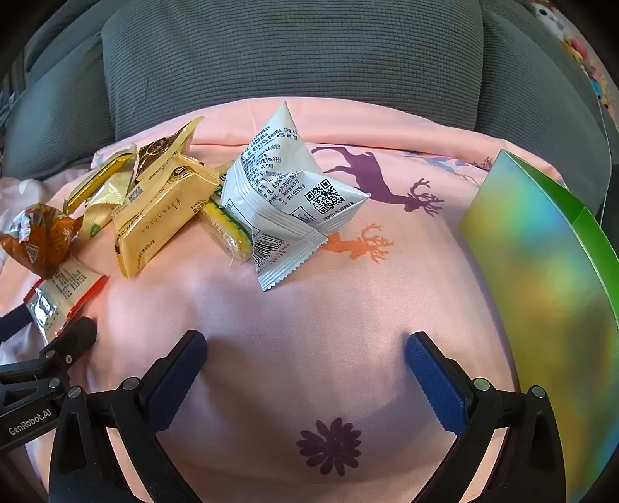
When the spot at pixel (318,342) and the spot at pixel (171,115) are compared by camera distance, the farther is the spot at pixel (171,115).
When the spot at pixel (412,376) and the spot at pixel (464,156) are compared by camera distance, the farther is the spot at pixel (464,156).
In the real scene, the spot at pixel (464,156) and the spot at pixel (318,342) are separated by 0.301 meters, point to point.
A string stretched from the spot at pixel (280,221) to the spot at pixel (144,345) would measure 0.098 meters.
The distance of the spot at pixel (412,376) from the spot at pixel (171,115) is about 0.403 meters.
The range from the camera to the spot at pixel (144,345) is 0.101 meters.
